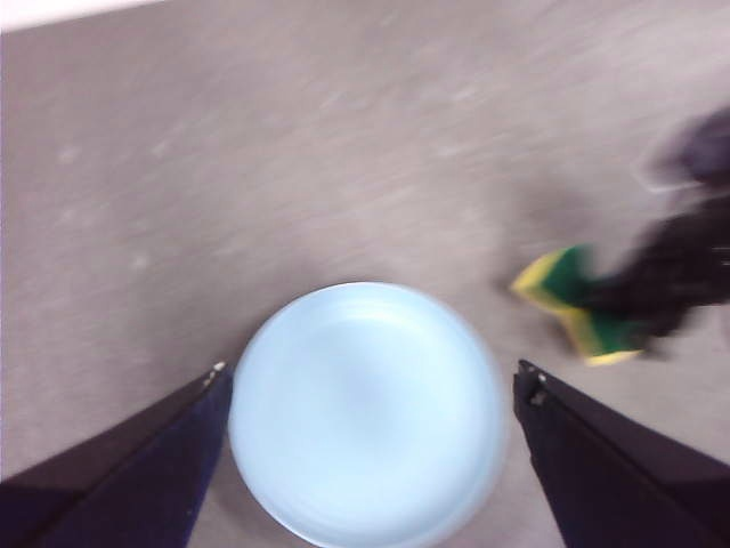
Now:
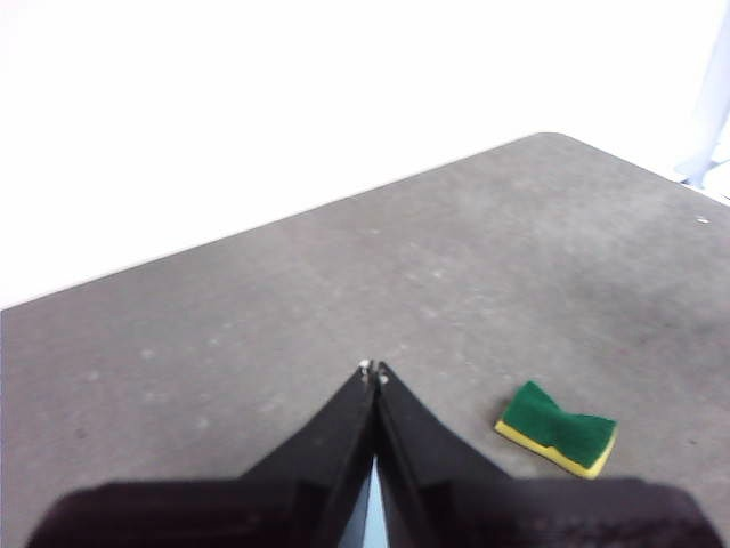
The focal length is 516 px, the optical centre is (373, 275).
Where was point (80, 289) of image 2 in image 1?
out of view
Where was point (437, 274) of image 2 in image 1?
[462, 95]
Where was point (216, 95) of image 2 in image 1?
out of view
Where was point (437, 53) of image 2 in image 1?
out of view
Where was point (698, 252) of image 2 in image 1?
out of view
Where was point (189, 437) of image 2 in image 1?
[120, 279]
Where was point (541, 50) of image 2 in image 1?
out of view
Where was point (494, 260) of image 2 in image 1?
[538, 86]
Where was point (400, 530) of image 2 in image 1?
on the gripper
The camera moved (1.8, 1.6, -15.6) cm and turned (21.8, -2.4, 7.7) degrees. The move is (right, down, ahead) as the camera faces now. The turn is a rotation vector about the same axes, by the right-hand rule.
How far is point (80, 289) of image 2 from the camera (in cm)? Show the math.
Same point in image 1: out of view, so can't triangulate
Estimated depth ≈ 76.0 cm
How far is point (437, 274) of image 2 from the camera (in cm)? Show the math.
Same point in image 1: (462, 95)
Lens distortion: small
Without the rotation = (462, 95) rotated by (-21.8, 2.4, -7.7) degrees = (468, 286)
Disparity in x = 468 - 437 = 31 px
Pixels from centre = 468 - 373 = 95 px
Depth = (focal length × move right - pixels from centre × move ahead) / disparity = (516 × 1.8 - 95 × (-15.6)) / 31 = (928.8 - (-1482)) / 31 = 2410.8 / 31 = 77.8 cm
